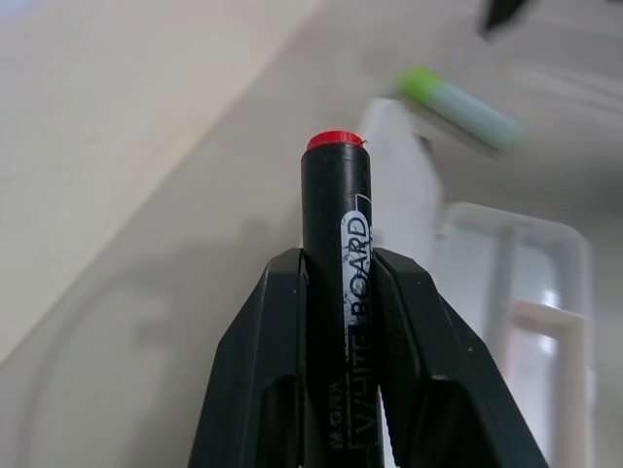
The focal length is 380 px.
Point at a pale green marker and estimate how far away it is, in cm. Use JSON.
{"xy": [426, 88], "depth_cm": 31.7}
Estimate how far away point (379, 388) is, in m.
0.081
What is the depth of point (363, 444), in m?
0.078
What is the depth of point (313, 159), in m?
0.098
